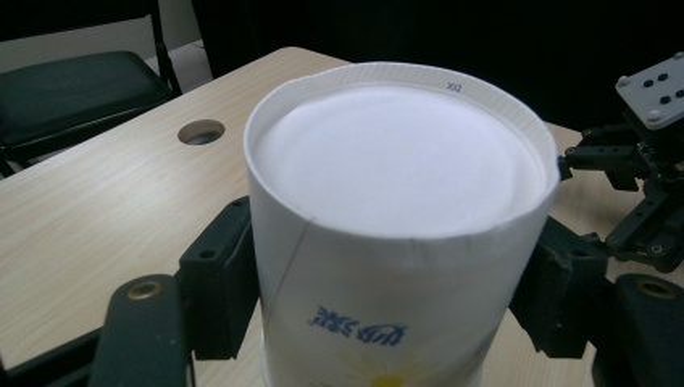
Input: Would you say the surface at (97, 92) is behind the surface at (100, 213), depth-wise, from the camera's view? Return a boolean.
Output: true
Input: Order the surface at (552, 318) and the surface at (239, 79) by distance to the camera: which is closest?
Output: surface at (552, 318)
Input: Is the surface at (225, 126) at a shallower depth than the surface at (160, 289)? Return a boolean.
Output: false
Input: Range to the surface at (125, 55), in inches? Just the number.
Output: 41.0
Input: Estimate the true distance between the surface at (239, 79) and the surface at (552, 318). I need it in inches. Just the number.
Output: 18.7
